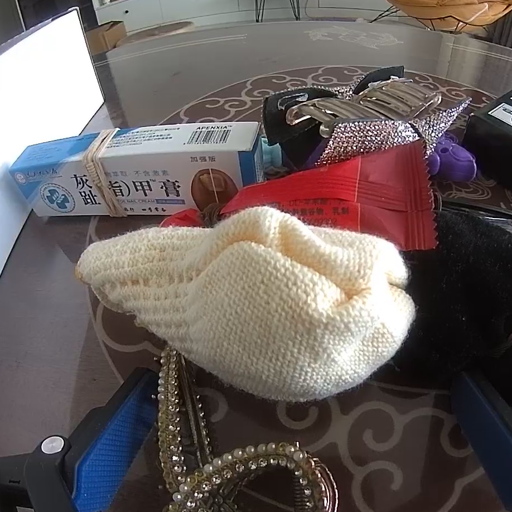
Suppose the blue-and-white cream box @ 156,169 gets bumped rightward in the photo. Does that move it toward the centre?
Yes.
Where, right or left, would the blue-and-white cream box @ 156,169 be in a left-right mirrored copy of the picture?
Right.
